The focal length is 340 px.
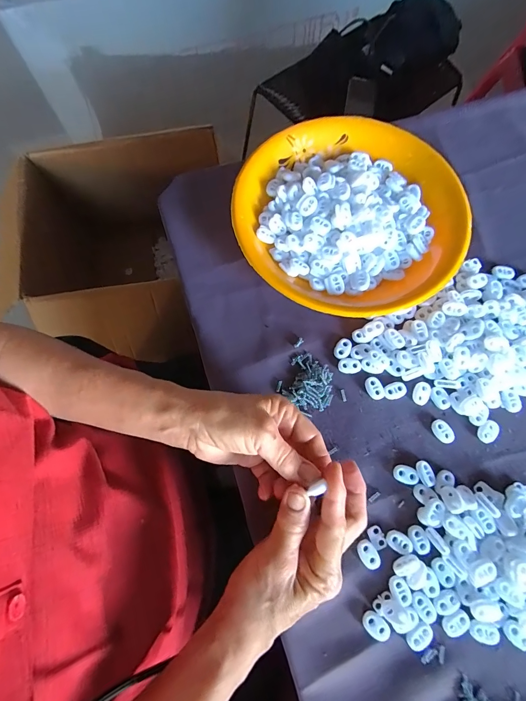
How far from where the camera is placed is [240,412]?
24.2 cm

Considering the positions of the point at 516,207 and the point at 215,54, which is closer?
the point at 516,207

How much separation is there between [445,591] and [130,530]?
0.266m

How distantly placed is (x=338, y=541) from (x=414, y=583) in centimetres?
10.7

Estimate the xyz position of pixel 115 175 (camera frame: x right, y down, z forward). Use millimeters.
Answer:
(-350, -417, 796)

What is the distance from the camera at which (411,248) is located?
356 mm

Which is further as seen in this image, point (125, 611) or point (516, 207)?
point (516, 207)

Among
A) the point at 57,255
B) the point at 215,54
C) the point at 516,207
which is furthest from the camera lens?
the point at 215,54

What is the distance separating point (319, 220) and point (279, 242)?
0.048 m

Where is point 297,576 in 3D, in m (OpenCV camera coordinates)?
(0.023, 0.151, 0.225)

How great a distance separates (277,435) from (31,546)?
0.175 m

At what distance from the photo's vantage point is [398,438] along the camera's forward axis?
0.319 m

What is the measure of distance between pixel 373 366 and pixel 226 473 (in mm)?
273

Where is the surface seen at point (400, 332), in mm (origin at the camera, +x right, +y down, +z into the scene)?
(140, -18, 340)

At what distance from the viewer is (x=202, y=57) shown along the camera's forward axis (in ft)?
6.289

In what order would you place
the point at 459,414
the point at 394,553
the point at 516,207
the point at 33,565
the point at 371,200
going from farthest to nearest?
the point at 516,207, the point at 371,200, the point at 459,414, the point at 394,553, the point at 33,565

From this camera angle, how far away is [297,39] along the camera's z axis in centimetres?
185.2

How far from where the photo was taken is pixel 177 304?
653 mm

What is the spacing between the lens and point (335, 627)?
27.6cm

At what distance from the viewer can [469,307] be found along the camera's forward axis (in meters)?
0.346

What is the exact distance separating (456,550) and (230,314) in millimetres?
295

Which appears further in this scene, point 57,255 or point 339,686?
point 57,255

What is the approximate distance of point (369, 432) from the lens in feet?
1.053
